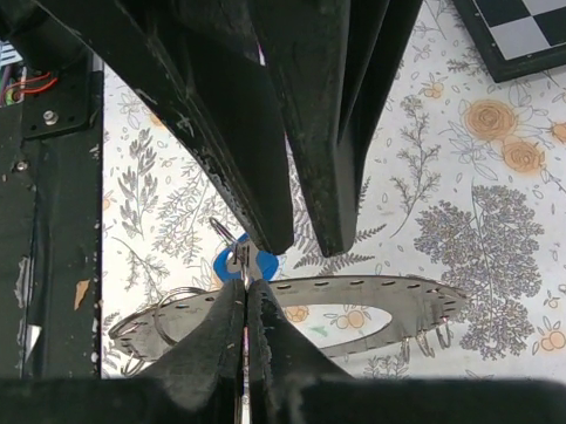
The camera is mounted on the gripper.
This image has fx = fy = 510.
> I want to know how far the spot at pixel (102, 250) is from the camera.
0.421 m
> Depth of the spot at pixel (7, 170) minus depth of the spot at pixel (322, 148)?
0.350 m
> Report the depth value at the spot at pixel (199, 219).
0.420 m
> Which is farther away in this picture, the spot at pixel (143, 144) or the spot at pixel (348, 168)?
the spot at pixel (143, 144)
> What's the 3D distance the spot at pixel (322, 148) to the spot at pixel (7, 170)?
0.444 m
> how far away is the spot at pixel (291, 211) from the spot at pixel (199, 219)
0.276 m
> Straight-line distance, the spot at pixel (143, 144) to the spot at pixel (102, 250)?
0.106 m
> In this picture, how far from the camera is the spot at pixel (291, 211)?
0.154 m
